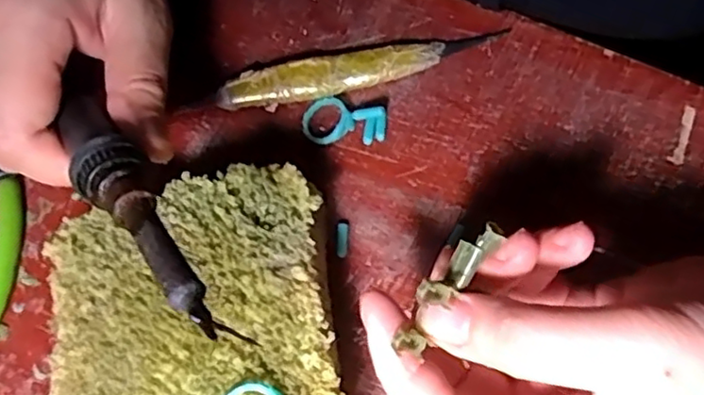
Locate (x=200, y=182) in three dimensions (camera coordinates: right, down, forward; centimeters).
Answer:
(-5.5, -0.6, 23.8)

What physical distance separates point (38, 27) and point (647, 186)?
235mm

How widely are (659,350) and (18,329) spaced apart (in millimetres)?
234

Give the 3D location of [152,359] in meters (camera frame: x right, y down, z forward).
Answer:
(-0.063, 0.052, 0.213)

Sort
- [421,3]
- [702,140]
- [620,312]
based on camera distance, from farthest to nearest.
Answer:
[421,3] > [702,140] > [620,312]

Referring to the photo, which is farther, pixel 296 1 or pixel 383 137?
pixel 296 1

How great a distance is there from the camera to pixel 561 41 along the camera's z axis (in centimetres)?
28.2

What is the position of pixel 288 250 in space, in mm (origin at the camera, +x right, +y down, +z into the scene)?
(-22, 18, 224)

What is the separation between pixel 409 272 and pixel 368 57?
0.097 m

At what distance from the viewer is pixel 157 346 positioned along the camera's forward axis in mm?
214

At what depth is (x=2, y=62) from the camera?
206 millimetres

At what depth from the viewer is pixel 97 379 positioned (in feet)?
0.696

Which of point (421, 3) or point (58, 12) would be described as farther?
point (421, 3)

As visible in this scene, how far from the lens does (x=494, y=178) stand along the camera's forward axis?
263 millimetres

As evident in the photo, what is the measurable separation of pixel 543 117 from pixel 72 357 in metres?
0.202

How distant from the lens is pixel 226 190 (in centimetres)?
23.6

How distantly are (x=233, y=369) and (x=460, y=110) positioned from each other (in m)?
0.143

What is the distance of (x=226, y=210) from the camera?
9.15 inches

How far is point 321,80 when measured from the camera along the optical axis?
0.276 m

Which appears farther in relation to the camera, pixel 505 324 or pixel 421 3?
pixel 421 3

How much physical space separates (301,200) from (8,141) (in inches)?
3.79

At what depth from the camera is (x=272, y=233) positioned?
0.745 ft

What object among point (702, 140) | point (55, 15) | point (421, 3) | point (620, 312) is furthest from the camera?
point (421, 3)
